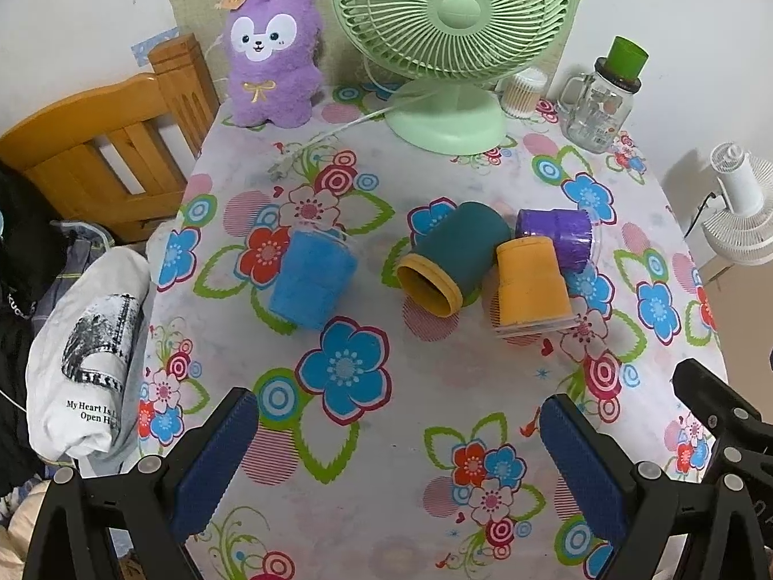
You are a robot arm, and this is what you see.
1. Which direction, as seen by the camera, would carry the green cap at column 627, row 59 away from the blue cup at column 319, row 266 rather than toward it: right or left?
right
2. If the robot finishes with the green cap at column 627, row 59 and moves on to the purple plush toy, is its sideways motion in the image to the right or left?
left
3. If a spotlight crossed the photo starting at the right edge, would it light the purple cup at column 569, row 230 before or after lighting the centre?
before
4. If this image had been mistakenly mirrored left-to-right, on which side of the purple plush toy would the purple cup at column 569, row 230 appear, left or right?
left
